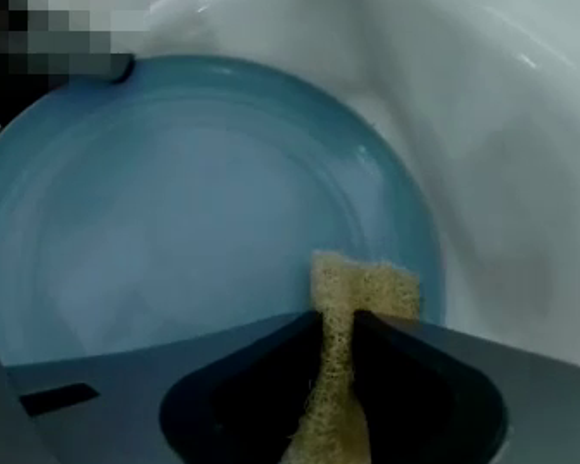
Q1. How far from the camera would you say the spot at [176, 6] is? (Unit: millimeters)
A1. 160 mm

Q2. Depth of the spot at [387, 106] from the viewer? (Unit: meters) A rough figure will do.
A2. 0.15 m

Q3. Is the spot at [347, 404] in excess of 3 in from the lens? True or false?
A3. true

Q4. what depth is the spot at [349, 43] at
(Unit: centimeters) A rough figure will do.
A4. 15 cm

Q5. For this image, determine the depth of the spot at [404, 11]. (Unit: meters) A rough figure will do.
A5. 0.09 m

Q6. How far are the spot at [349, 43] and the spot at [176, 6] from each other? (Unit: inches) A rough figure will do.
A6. 6 in

